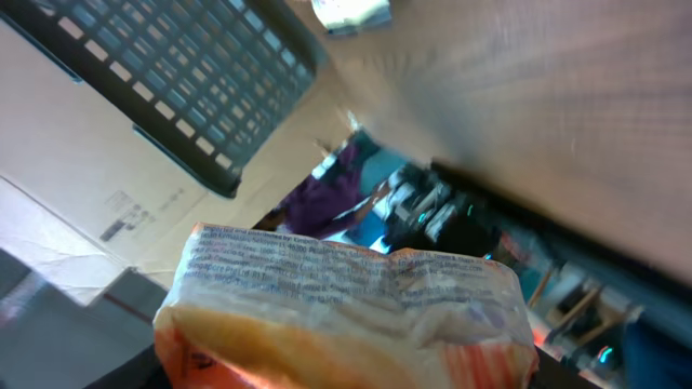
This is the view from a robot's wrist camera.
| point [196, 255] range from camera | 7.2 centimeters. |
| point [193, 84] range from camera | 50.0 centimeters. |
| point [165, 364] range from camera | 6.3 centimeters. |
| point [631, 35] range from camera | 12.9 centimeters. |
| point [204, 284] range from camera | 6.6 centimeters. |
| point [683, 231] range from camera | 18.8 centimeters. |
